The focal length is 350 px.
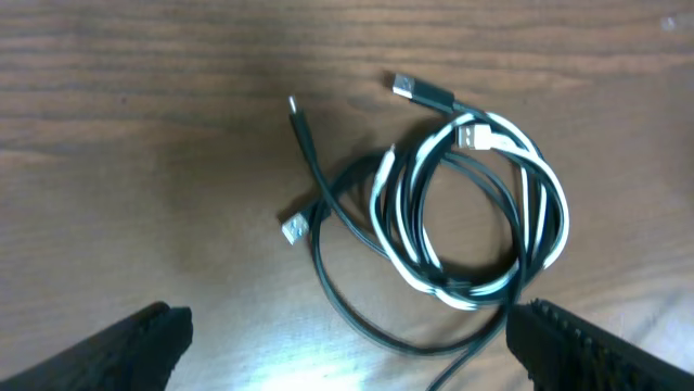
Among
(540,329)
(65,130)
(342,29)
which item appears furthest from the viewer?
(342,29)

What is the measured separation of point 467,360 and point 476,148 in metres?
0.139

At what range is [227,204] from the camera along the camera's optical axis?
203 mm

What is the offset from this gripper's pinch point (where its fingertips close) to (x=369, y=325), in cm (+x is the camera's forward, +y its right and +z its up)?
(11.9, 1.3, -4.5)

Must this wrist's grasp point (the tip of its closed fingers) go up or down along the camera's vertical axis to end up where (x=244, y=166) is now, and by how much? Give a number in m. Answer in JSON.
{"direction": "up", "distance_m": 0.051}

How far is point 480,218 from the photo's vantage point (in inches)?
9.56

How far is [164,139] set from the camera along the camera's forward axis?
199mm

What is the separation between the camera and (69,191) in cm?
18.4

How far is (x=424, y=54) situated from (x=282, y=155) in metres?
0.125

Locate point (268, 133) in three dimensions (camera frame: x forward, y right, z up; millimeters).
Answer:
(214, -50, 38)

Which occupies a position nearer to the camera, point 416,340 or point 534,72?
point 416,340

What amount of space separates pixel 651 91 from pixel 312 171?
1.004ft

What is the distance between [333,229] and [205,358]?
0.100 m

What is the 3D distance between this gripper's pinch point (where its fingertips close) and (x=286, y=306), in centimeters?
11.8

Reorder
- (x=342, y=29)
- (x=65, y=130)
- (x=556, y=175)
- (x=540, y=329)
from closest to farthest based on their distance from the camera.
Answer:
(x=540, y=329), (x=65, y=130), (x=342, y=29), (x=556, y=175)

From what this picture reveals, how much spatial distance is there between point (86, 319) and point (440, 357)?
0.661 ft

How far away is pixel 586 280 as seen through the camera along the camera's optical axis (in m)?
0.258

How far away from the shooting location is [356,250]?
21.8 centimetres

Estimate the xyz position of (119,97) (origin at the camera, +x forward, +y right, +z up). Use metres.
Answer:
(0.196, -0.129, 0.055)

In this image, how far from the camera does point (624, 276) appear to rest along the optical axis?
267 millimetres

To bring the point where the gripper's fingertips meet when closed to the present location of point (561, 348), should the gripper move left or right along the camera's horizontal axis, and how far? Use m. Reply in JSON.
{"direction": "right", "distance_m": 0.048}

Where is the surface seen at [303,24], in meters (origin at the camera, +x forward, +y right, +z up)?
(0.229, -0.031, 0.112)

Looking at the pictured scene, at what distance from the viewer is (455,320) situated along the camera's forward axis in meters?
0.228

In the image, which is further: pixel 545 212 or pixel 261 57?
pixel 545 212

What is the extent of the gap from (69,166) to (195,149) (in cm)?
6.3

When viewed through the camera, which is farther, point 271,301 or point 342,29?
point 342,29

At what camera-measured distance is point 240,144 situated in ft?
0.685
